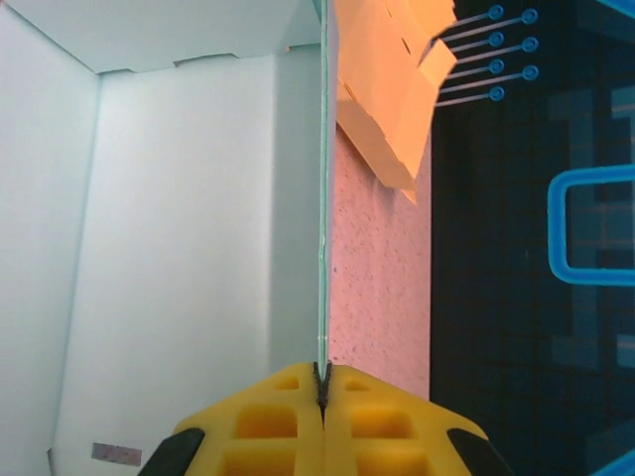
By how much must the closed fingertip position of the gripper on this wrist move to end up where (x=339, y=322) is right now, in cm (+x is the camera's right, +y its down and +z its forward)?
(1.6, 3.3, 23.1)

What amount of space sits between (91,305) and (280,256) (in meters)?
0.073

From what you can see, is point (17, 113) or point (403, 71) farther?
point (403, 71)

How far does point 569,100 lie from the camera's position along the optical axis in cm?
46.1

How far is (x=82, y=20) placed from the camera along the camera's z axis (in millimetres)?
125

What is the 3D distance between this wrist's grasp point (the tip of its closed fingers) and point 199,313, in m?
0.059

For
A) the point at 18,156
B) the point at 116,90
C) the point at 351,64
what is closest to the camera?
the point at 18,156

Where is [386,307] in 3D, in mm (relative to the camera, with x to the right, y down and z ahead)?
(70, 68, 404)

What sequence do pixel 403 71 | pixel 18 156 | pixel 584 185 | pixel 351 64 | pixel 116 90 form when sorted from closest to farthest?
pixel 18 156, pixel 116 90, pixel 351 64, pixel 403 71, pixel 584 185

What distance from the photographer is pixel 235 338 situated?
0.129 meters

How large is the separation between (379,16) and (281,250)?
0.354 metres

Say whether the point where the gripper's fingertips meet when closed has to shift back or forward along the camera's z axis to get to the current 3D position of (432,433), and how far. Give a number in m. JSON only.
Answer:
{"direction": "back", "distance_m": 0.033}

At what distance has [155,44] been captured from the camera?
0.437ft

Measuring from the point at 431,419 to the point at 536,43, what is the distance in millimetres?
562

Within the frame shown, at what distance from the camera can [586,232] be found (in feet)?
1.458

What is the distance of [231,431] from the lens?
63 millimetres

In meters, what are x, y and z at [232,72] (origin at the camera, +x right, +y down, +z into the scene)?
(-0.031, -0.060, 0.138)

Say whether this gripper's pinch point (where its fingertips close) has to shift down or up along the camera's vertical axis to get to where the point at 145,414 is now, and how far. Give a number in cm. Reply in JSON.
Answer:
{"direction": "down", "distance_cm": 2.5}

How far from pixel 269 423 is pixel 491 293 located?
0.483 meters

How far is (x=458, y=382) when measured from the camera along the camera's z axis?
50.8cm

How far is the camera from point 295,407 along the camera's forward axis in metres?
0.070

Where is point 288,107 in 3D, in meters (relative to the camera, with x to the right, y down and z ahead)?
(-0.010, -0.046, 0.132)

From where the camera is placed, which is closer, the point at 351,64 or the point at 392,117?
the point at 351,64

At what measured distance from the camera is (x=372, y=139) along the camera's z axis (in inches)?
11.51

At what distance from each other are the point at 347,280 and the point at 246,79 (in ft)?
0.731

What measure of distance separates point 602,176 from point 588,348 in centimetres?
19.8

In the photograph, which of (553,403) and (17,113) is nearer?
(17,113)
